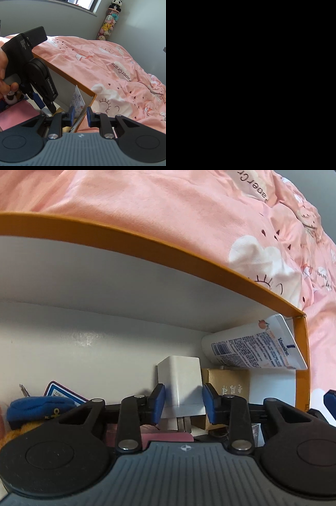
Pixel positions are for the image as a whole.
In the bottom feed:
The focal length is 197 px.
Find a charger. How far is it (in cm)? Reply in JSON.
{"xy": [181, 384], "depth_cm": 15.5}
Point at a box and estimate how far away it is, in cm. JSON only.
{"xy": [235, 378], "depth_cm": 19.2}
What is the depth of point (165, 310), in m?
0.16
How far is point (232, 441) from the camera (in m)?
0.06
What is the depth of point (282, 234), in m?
0.37
